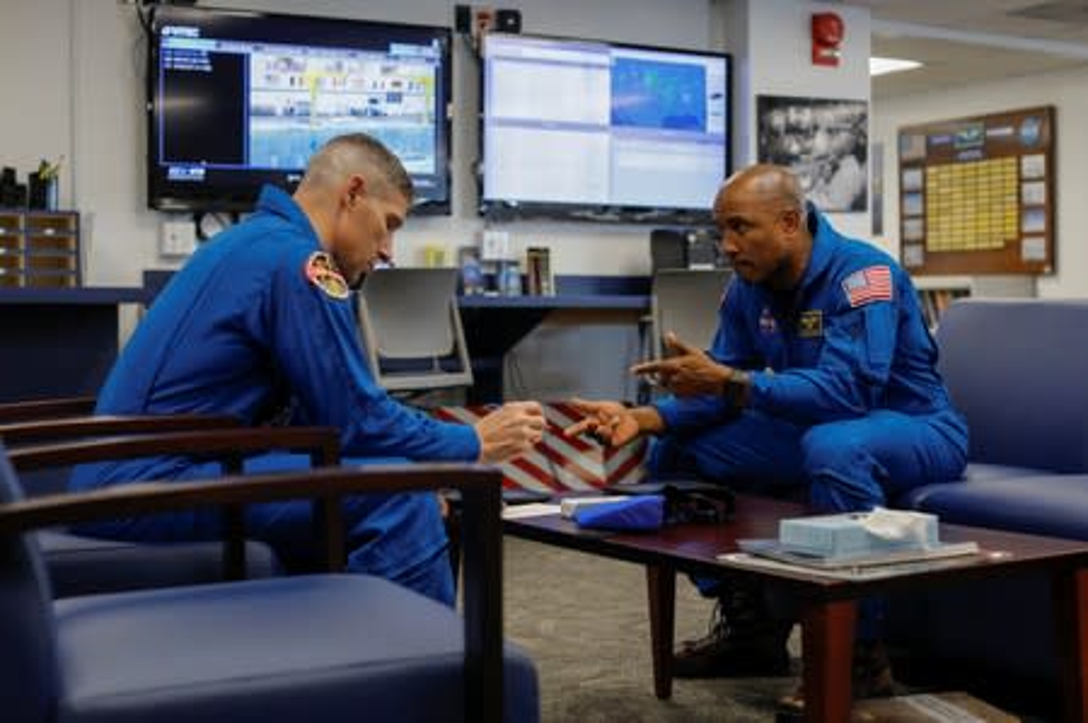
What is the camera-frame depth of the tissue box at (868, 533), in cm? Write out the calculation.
Edges: (778, 542), (938, 523)
Real size parallel to the image plane ≈ 23.6 cm
Size in pixels = √((938 - 778)² + (542 - 523)²) = 161 px
Focal length ≈ 1370 px
Depth = focal length × real size / size in pixels = 1370 × 23.6 / 161 = 200.8 cm
